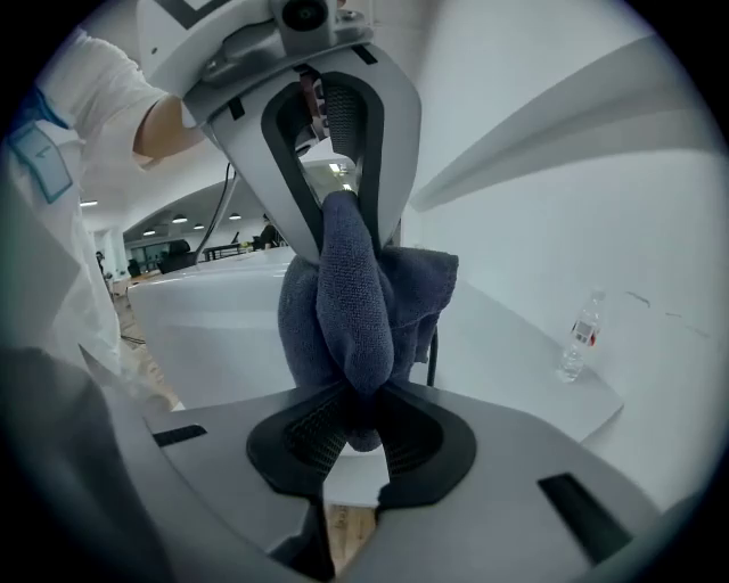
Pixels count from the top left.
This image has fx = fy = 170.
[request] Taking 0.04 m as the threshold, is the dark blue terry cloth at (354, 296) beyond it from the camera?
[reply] Yes.
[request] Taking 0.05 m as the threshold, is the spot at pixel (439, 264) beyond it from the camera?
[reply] Yes.
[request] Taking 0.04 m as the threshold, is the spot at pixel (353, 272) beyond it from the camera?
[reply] Yes.
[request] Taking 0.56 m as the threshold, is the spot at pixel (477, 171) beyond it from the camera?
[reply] Yes.
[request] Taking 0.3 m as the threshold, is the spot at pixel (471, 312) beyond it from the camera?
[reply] Yes.
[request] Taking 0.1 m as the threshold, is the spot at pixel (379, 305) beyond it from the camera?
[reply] No.
